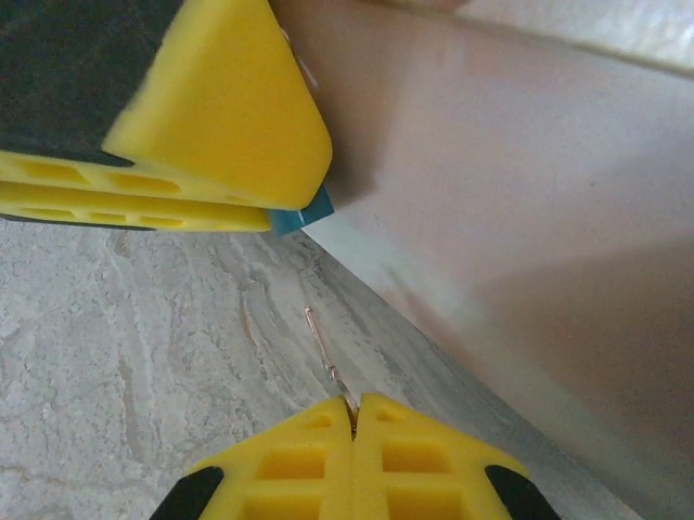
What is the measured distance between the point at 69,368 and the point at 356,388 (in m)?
0.13

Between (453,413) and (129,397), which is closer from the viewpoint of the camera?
(453,413)

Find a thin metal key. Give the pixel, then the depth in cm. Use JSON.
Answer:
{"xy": [326, 361], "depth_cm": 16.1}

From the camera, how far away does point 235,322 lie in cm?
18.2

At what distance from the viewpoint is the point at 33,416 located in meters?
0.18

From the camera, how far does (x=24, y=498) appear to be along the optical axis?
0.528 ft

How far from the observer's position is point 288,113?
7.2cm

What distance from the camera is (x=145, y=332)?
0.19m

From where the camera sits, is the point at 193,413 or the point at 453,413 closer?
the point at 453,413

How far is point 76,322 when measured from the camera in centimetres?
20.2

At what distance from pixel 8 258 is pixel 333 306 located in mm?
198

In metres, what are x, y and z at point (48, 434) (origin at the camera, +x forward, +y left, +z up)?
(0.173, 0.124, -0.072)

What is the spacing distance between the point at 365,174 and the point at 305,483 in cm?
6.1

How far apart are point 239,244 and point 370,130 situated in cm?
13.5

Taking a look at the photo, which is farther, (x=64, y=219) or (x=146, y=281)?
(x=146, y=281)

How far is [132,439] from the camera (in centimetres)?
16.4

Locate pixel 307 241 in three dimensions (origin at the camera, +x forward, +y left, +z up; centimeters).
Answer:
(19.8, 1.9, 0.9)

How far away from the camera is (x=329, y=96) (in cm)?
8.8
